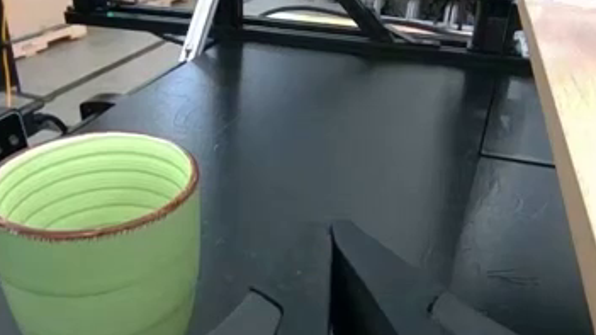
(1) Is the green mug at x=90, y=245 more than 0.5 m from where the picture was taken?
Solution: No
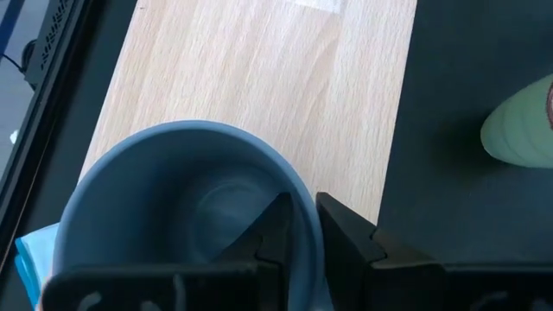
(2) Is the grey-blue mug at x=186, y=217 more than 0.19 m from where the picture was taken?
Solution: No
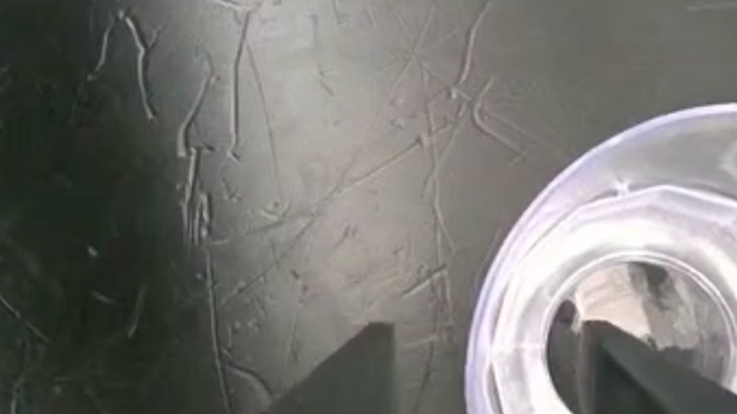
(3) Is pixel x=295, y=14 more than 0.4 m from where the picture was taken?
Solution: No
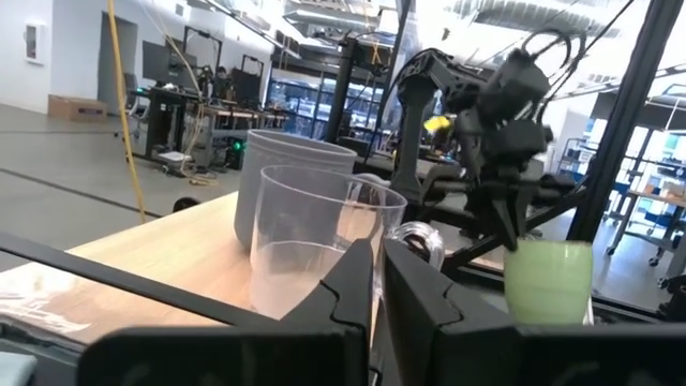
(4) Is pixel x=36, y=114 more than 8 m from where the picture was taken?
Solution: No
